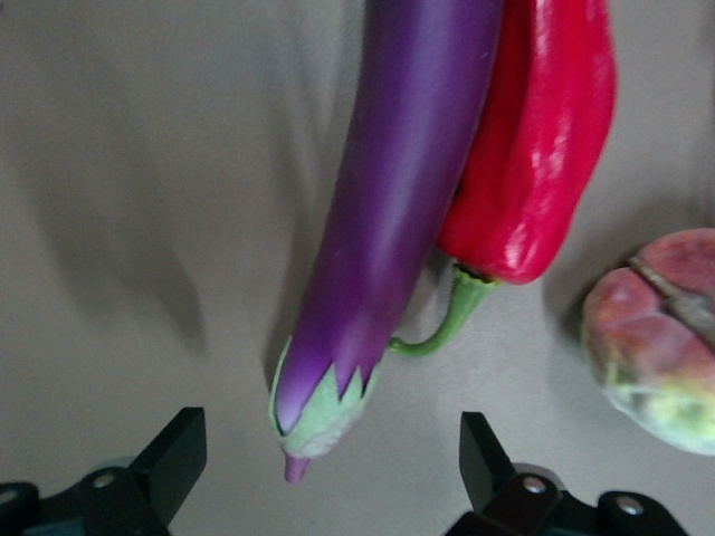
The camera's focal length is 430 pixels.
Alignment to the red chili at (547, 116), two components please: lateral and vertical. -> right: 62 millimetres, then up: 109 millimetres
Alignment to the purple eggplant at (428, 49), two components please: lateral and vertical. -> right: 29 millimetres, then up: 128 millimetres
